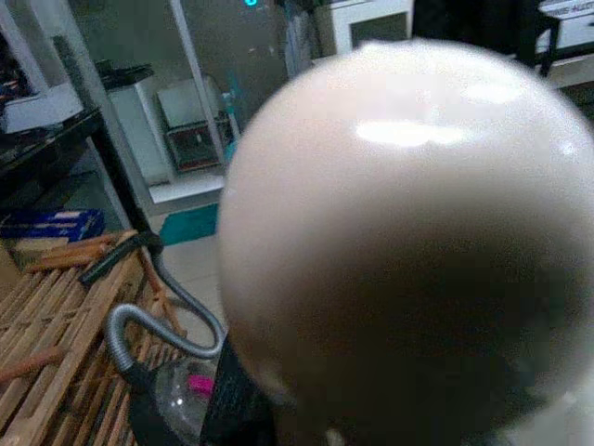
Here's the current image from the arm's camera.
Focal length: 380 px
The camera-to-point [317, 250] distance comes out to 71 millimeters.
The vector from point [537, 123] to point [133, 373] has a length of 754 millimeters.
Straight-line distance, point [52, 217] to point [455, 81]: 1175 millimeters.
